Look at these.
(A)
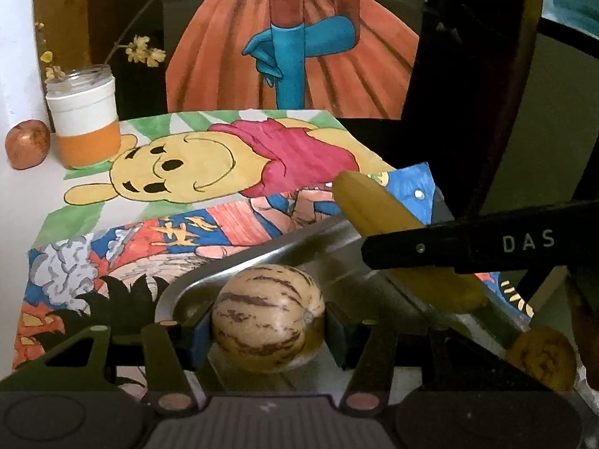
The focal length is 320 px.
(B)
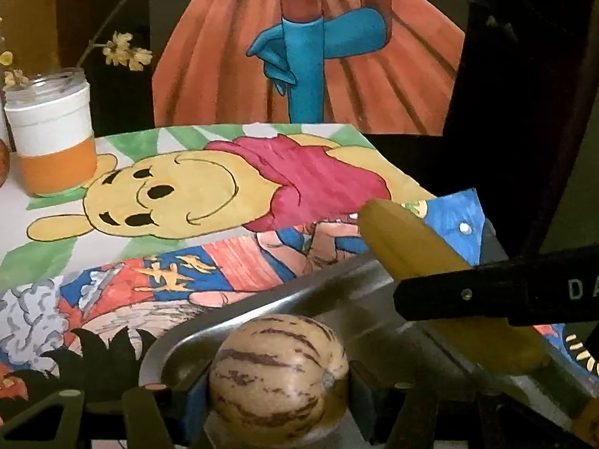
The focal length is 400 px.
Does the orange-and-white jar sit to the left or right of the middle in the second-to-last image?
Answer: left
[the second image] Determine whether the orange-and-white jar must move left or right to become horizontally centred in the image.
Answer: right
